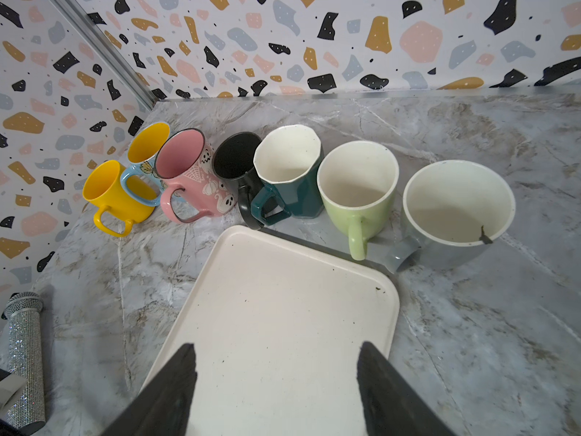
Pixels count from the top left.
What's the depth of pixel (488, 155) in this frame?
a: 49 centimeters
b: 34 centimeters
b
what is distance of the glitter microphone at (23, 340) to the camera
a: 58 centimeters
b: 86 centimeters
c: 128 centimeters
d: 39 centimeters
d
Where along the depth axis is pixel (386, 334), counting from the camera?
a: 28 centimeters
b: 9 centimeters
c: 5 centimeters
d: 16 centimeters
a
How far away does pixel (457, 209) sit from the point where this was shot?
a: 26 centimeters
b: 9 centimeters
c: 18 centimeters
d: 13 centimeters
a
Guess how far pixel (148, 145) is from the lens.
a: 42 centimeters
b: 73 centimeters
a
